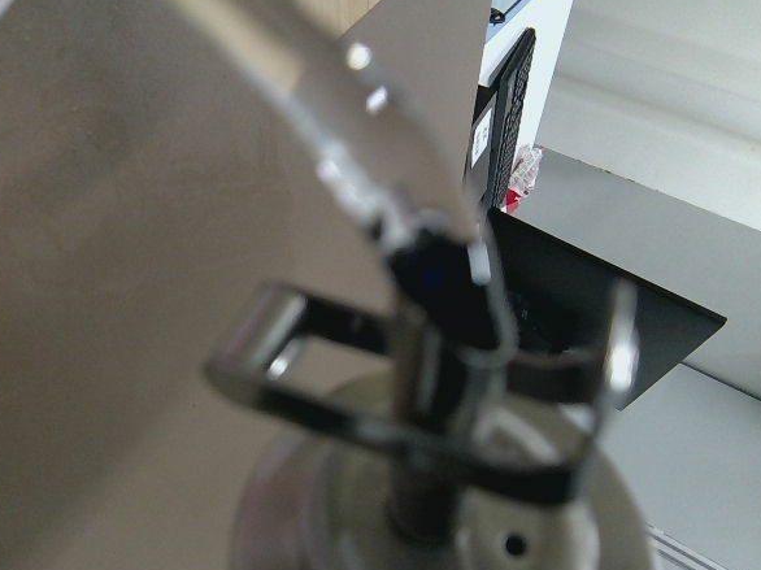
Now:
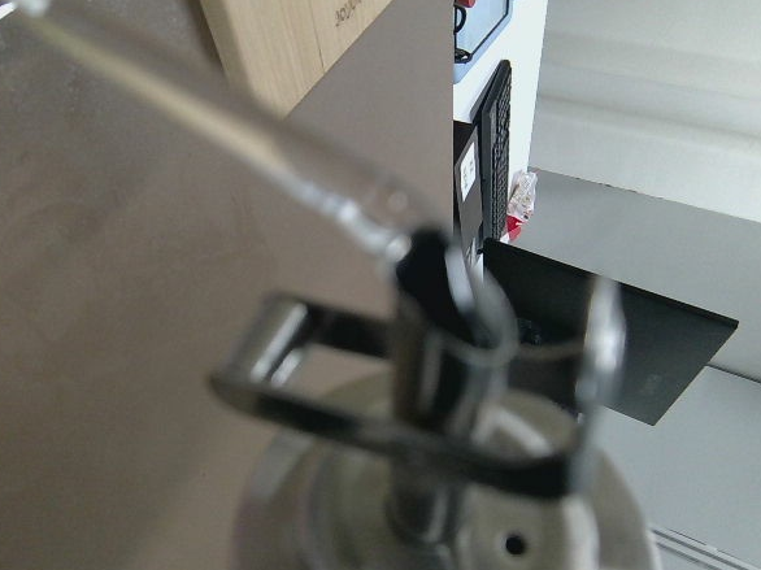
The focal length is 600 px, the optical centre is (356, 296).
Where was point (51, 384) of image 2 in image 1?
[61, 295]
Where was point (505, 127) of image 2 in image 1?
[520, 99]
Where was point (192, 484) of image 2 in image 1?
[183, 414]
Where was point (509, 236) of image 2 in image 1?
[507, 209]
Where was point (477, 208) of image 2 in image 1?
[483, 177]
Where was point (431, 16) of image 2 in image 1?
out of view
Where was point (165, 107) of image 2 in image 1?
[208, 20]
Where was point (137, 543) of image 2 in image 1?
[123, 465]
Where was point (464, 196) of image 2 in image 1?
[473, 162]
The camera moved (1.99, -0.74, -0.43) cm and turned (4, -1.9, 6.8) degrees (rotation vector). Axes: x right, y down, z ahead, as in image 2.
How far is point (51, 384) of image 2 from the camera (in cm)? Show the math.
Match in image 1: (61, 295)
Lens distortion: small
With the camera's turn undone = (61, 295) rotated by (-4, 1.9, -6.8) degrees = (88, 370)
Parallax in x = 88 - 51 = 37 px
Pixels from centre = 88 - 356 = -268 px
Depth = (focal length * move right - pixels from centre * move ahead) / parallax = (600 * 1.99 - (-268) * (-0.43)) / 37 = (1194 - 115.24) / 37 = 1078.76 / 37 = 29.2 cm
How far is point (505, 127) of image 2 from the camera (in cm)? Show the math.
Match in image 1: (520, 99)
Lens distortion: small
With the camera's turn undone = (520, 99) rotated by (-4, 1.9, -6.8) degrees = (516, 124)
Parallax in x = 516 - 505 = 11 px
Pixels from centre = 516 - 356 = 160 px
Depth = (focal length * move right - pixels from centre * move ahead) / parallax = (600 * 1.99 - 160 * (-0.43)) / 11 = (1194 - (-68.8)) / 11 = 1262.8 / 11 = 114.8 cm
